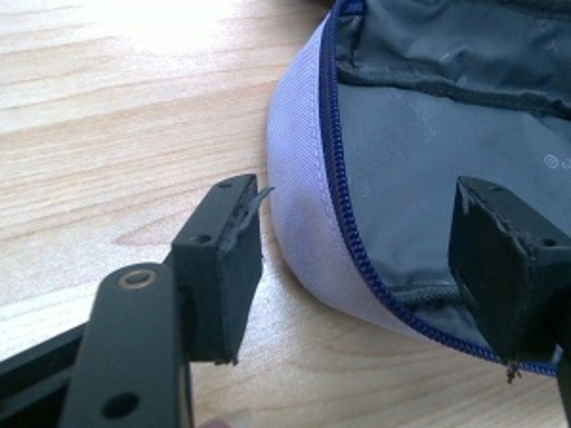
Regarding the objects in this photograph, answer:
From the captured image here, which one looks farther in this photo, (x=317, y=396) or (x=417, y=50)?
(x=417, y=50)

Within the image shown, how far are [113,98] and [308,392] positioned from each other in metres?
0.120

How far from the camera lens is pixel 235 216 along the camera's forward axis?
89 millimetres

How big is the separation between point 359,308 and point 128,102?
108 mm

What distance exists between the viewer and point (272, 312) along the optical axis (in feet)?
0.432

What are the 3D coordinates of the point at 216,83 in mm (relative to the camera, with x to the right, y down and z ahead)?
(-26, -51, 164)

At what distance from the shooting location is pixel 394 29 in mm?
166

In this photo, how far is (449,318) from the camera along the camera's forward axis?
0.394 ft

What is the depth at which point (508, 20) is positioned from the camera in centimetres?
16.8

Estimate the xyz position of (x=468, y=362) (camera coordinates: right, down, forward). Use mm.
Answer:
(63, 51, 135)

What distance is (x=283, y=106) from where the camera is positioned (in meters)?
0.138

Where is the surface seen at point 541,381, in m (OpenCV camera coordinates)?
(0.090, 0.059, 0.137)

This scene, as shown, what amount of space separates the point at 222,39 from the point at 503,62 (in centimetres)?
12.4

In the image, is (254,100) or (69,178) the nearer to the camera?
(69,178)

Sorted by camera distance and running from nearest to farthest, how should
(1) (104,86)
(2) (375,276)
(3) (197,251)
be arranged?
1. (3) (197,251)
2. (2) (375,276)
3. (1) (104,86)

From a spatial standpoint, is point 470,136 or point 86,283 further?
point 470,136

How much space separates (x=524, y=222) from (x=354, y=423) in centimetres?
8.0

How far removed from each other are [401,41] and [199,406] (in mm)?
153

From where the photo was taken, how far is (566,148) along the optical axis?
0.578ft

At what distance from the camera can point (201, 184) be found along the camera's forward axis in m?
0.145

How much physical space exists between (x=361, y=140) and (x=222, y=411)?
0.102m

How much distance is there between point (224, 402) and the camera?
11.9 centimetres

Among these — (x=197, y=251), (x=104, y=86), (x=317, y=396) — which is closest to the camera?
(x=197, y=251)
